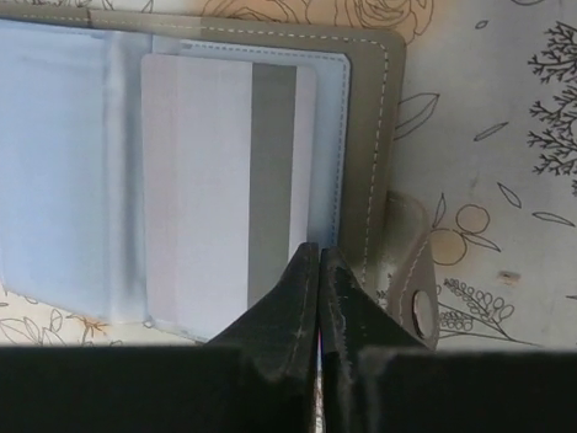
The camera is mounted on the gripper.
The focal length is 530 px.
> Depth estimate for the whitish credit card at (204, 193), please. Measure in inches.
Approximately 6.4 in.
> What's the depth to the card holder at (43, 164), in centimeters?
I'd estimate 18.3 cm.
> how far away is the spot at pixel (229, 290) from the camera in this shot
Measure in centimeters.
About 16.9 cm from the camera.
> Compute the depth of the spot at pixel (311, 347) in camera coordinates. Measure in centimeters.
Its depth is about 8.3 cm.
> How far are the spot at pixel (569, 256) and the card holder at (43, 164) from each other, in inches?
I'd say 6.4 in.
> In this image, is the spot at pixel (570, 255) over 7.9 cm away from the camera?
yes
